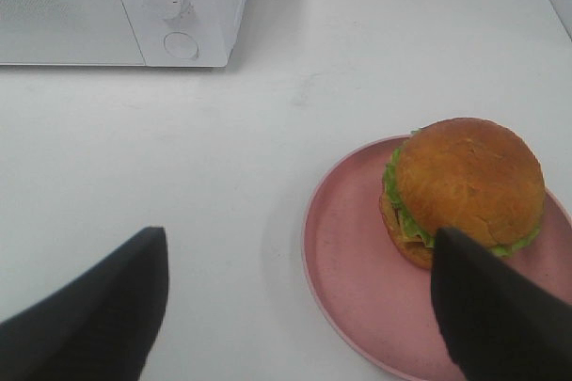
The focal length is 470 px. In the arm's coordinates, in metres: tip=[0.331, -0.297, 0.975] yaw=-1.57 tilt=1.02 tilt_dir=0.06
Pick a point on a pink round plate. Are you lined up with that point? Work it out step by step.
Pink round plate: pixel (373, 295)
Going straight down, the gripper lands: below the picture
Error right in the picture ~ 0.036 m
Error up in the picture ~ 0.070 m
Picture right, in the arm's axes = (cos(yaw), sin(yaw)) = (cos(-1.57), sin(-1.57)) = (0.001, -1.000)
Picture up, in the arm's axes = (-sin(yaw), cos(yaw)) = (1.000, 0.001)
Move = error right * picture right + error up * picture up = 0.036 * (0.001, -1.000) + 0.070 * (1.000, 0.001) = (0.070, -0.036) m
Target = tip + move = (0.331, -0.297) + (0.070, -0.036) = (0.401, -0.333) m
Distance to move = sqrt(0.070**2 + (-0.036)**2) = 0.079 m
Lined up (within 0.02 m)? 0.079 >= 0.02, so no
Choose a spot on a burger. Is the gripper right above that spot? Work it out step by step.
Burger: pixel (465, 174)
Going straight down, the gripper lands: below the picture
Error right in the picture ~ 0.097 m
Error up in the picture ~ 0.118 m
Picture right, in the arm's axes = (cos(yaw), sin(yaw)) = (cos(-1.57), sin(-1.57)) = (0.001, -1.000)
Picture up, in the arm's axes = (-sin(yaw), cos(yaw)) = (1.000, 0.001)
Move = error right * picture right + error up * picture up = 0.097 * (0.001, -1.000) + 0.118 * (1.000, 0.001) = (0.118, -0.097) m
Target = tip + move = (0.331, -0.297) + (0.118, -0.097) = (0.449, -0.394) m
Distance to move = sqrt(0.118**2 + (-0.097)**2) = 0.153 m
Lined up (within 0.02 m)? 0.153 >= 0.02, so no
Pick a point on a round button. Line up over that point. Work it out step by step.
Round button: pixel (181, 46)
Going straight down, the gripper lands: below the picture
Error right in the picture ~ -0.144 m
Error up in the picture ~ 0.338 m
Picture right, in the arm's axes = (cos(yaw), sin(yaw)) = (cos(-1.57), sin(-1.57)) = (0.001, -1.000)
Picture up, in the arm's axes = (-sin(yaw), cos(yaw)) = (1.000, 0.001)
Move = error right * picture right + error up * picture up = -0.144 * (0.001, -1.000) + 0.338 * (1.000, 0.001) = (0.338, 0.144) m
Target = tip + move = (0.331, -0.297) + (0.338, 0.144) = (0.669, -0.153) m
Distance to move = sqrt(0.338**2 + 0.144**2) = 0.367 m
Already lined up (within 0.02 m)? 0.367 >= 0.02, so no
